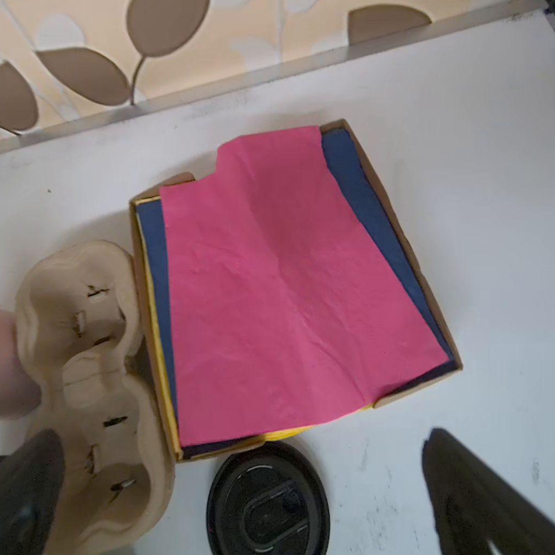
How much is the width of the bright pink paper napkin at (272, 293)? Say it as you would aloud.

One hundred seventy-five millimetres

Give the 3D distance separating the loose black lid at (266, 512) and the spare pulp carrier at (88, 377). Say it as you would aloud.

One hundred sixty-one millimetres

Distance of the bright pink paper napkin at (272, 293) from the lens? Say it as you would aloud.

Two hundred seventy-eight millimetres

